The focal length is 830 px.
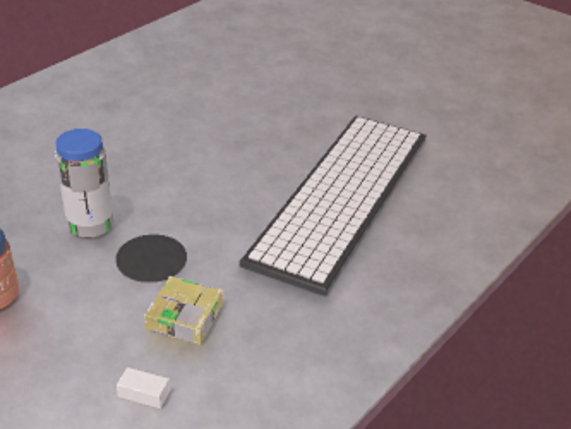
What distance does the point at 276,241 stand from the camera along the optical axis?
1.159 meters

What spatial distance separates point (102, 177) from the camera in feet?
3.686

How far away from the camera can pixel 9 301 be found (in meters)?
1.051

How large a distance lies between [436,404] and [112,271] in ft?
3.099

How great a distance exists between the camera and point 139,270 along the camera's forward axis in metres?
1.118

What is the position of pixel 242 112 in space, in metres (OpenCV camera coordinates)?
(-0.075, -0.178, 1.463)

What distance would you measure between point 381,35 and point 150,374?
101.8cm

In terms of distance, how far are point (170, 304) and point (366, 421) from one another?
28.3 centimetres

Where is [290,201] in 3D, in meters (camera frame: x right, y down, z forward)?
(0.007, -0.019, 1.239)

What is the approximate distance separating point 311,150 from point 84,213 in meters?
0.411

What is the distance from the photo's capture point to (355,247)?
117.1 cm

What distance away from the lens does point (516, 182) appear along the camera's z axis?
132.8cm

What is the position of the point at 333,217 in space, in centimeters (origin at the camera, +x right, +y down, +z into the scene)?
(7.0, 0.4, 120.9)

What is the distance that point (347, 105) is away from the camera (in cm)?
149.7

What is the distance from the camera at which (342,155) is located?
1338 mm

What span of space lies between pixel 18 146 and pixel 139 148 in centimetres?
19.7

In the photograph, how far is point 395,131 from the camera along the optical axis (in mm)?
1402
